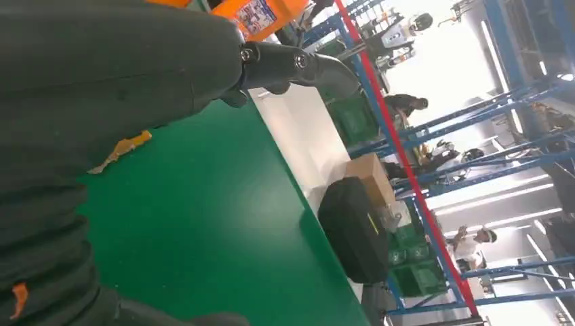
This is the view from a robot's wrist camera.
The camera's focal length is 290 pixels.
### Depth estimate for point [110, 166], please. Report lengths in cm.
32.2 cm or so.

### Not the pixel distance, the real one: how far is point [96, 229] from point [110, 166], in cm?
Roughly 7.4 cm in a straight line.

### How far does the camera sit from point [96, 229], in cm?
About 28.2 cm from the camera.

